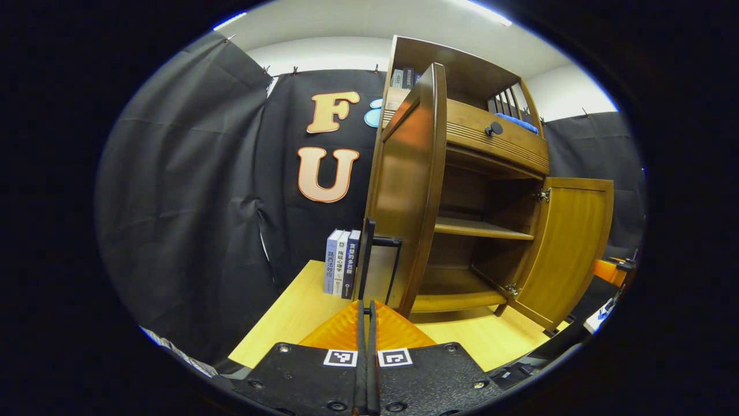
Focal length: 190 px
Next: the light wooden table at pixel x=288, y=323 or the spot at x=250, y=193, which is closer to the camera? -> light wooden table at pixel x=288, y=323
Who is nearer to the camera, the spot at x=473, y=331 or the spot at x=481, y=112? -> spot at x=481, y=112
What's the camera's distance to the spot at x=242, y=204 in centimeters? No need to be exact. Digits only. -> 79
